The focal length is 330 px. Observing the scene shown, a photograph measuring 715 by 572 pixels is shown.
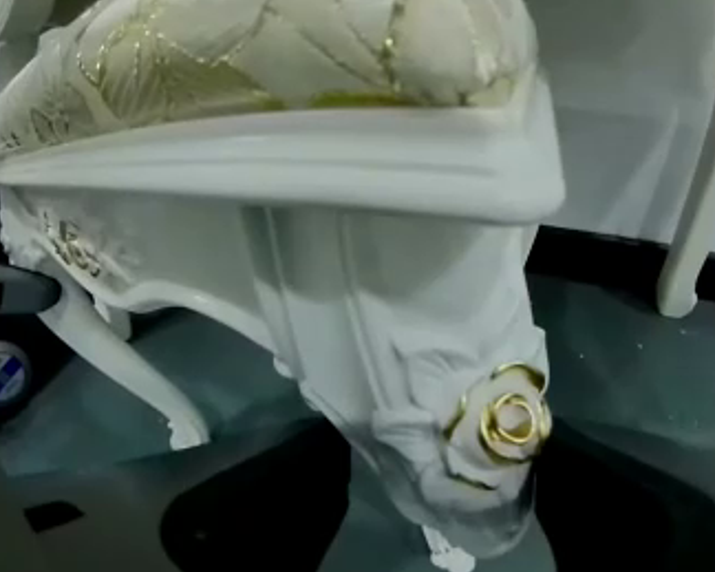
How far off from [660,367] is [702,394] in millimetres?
76

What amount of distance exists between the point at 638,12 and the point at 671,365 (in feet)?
1.690

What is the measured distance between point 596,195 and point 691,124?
18.6 cm

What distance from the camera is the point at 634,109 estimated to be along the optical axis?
32.9 centimetres

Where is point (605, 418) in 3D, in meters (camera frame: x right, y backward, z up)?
(0.317, -0.349, -0.185)

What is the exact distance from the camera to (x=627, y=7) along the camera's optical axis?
25.2 cm

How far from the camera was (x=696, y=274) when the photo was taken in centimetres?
35.2

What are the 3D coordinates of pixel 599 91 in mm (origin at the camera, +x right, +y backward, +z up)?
(328, -342, 276)

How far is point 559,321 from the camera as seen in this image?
0.472m

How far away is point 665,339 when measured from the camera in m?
0.387

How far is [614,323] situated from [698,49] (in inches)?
17.22

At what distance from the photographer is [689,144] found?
30.9 cm

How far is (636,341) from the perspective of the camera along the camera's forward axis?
1.327 ft

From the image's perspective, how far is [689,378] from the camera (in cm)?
33.2

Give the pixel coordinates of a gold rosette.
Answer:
(513,420)
